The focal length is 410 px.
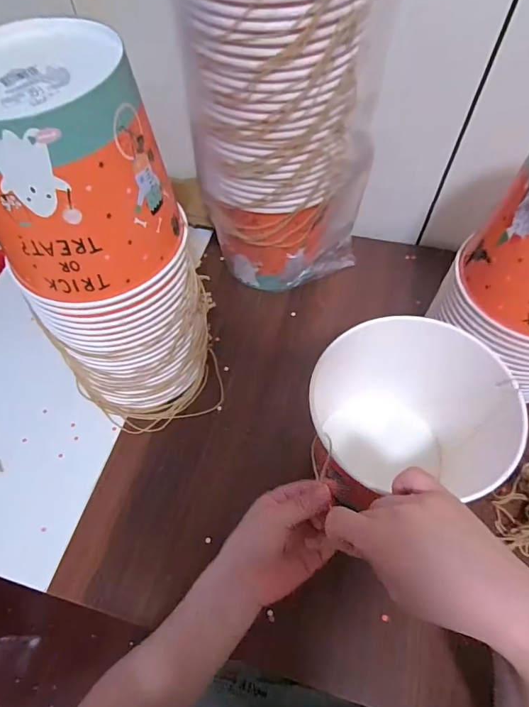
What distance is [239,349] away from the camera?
0.541 meters

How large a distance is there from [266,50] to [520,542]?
490 mm

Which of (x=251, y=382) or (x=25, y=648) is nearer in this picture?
(x=251, y=382)

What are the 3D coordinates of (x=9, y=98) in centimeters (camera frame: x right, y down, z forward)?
(-17.0, -16.4, 29.1)

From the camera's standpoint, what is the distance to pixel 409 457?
455 mm

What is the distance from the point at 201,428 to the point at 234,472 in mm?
69

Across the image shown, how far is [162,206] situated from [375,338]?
0.264 m

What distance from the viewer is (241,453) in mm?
450

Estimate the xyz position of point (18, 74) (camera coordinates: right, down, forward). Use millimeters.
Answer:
(-172, -189, 310)

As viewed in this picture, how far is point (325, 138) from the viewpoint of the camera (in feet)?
1.442

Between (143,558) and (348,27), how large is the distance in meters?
0.494

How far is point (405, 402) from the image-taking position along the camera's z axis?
472 mm

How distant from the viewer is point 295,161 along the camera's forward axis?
0.442 metres

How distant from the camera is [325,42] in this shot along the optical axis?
372 millimetres

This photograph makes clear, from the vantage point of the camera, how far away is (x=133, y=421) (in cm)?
47.9

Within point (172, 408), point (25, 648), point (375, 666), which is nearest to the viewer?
point (375, 666)

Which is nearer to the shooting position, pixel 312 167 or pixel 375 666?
pixel 375 666

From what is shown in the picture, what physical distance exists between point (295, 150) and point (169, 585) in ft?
1.440

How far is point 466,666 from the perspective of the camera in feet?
1.116

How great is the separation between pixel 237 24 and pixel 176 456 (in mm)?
383

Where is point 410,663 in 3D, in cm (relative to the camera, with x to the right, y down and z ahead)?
(13.3, 28.2, 34.5)

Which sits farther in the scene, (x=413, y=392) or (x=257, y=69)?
(x=413, y=392)

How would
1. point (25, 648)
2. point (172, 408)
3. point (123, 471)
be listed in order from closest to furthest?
point (123, 471), point (172, 408), point (25, 648)
